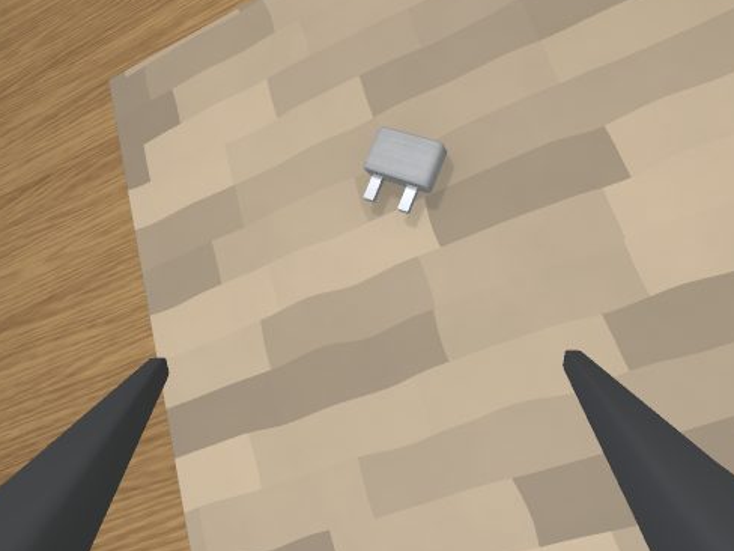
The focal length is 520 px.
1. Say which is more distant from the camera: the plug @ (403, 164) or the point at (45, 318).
the point at (45, 318)
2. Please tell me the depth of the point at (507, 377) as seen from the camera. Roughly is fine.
26 cm
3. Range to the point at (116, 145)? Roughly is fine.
147 cm
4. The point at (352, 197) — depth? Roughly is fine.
31 cm
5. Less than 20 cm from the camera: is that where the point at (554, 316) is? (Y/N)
N
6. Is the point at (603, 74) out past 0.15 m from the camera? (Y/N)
Y
